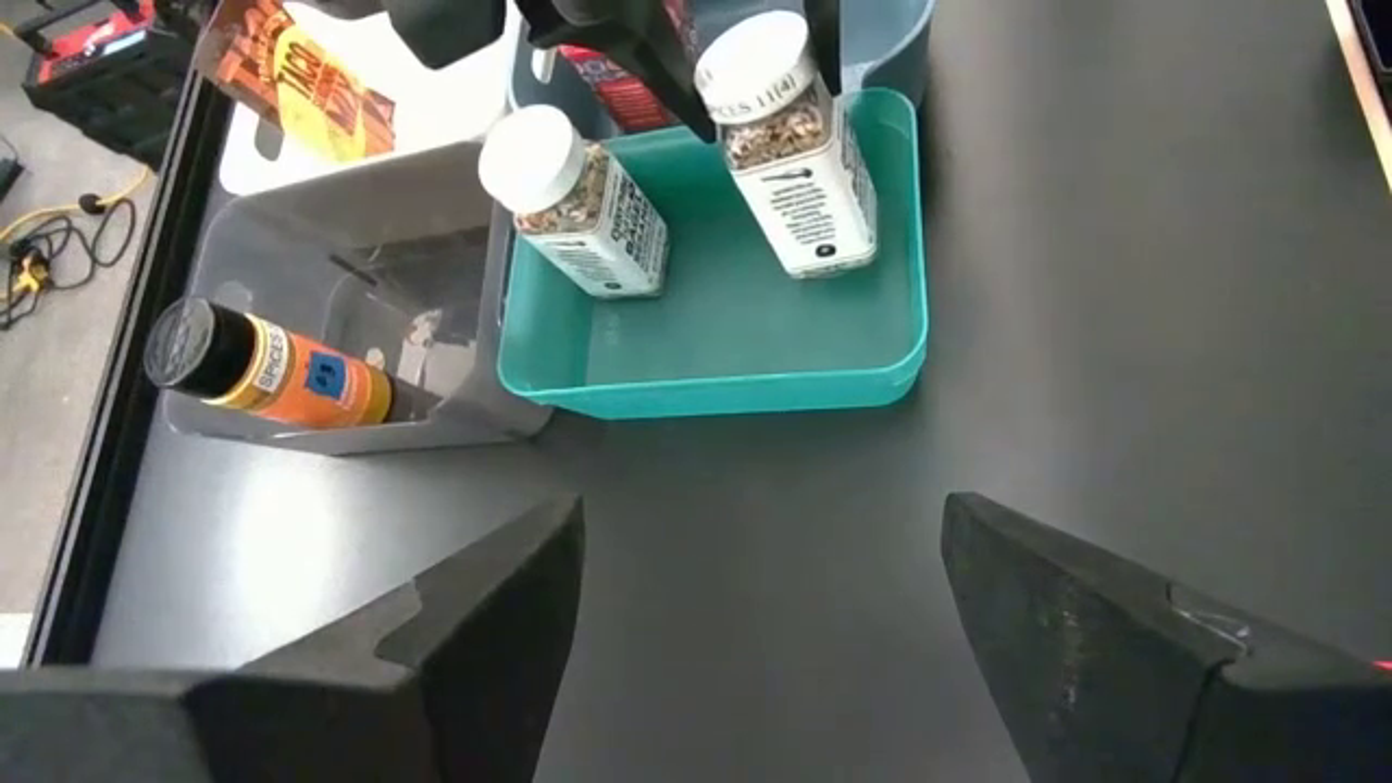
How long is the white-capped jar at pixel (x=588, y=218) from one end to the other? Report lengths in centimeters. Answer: 11.1 cm
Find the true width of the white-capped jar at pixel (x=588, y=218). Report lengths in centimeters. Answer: 5.4 cm
